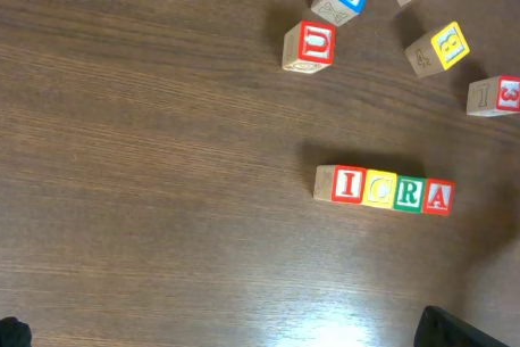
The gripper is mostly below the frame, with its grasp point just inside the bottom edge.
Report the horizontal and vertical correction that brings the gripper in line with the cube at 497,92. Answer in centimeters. 25.8 to the right, 1.9 up
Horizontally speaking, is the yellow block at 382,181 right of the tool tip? Yes.
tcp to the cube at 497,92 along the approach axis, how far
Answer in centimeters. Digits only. 27.0
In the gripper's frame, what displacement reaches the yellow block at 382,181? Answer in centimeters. 14.4 to the right, 4.7 down, 21.8 forward
